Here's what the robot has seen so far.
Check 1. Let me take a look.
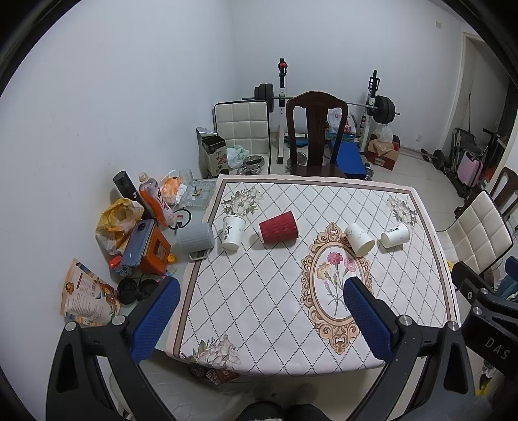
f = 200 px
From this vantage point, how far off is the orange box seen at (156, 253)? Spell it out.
fifty-two centimetres
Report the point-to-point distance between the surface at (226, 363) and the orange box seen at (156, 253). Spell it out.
thirty-seven centimetres
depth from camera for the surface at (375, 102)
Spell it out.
one hundred sixty centimetres
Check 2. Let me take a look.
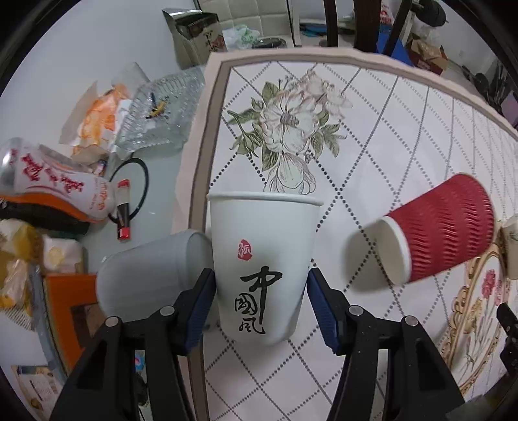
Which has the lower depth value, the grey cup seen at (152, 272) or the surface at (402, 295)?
the grey cup seen at (152, 272)
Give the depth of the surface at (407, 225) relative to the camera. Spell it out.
twelve centimetres
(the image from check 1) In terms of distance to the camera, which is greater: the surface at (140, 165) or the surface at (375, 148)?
the surface at (375, 148)
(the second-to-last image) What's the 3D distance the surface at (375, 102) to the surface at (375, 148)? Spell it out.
fifty-four centimetres
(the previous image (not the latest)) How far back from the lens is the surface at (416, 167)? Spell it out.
two hundred one centimetres
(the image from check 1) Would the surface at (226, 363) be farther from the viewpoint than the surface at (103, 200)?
no
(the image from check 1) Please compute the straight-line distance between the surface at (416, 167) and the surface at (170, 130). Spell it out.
two hundred eighty-three centimetres
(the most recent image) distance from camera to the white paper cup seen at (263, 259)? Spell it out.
nine centimetres
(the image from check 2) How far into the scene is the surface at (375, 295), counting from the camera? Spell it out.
sixteen centimetres
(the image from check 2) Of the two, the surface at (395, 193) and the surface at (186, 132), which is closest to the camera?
the surface at (395, 193)
